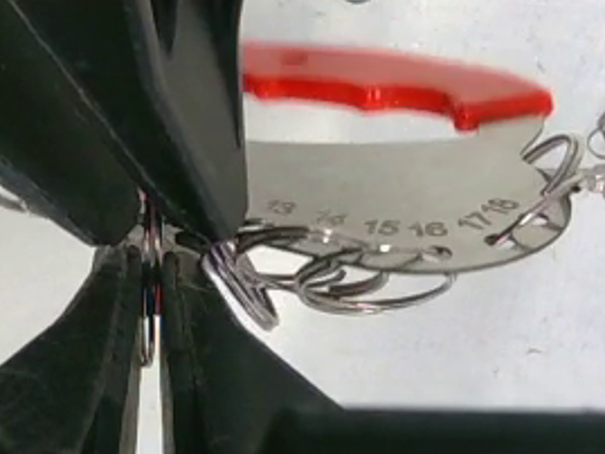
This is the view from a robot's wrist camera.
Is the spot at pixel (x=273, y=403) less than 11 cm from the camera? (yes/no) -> Yes
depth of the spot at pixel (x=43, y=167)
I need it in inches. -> 4.3
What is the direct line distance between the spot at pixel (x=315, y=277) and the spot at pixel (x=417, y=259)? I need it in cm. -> 1.6
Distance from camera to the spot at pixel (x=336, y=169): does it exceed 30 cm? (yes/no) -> No
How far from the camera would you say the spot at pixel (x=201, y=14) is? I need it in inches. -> 4.4
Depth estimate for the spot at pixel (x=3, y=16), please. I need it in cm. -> 10.1
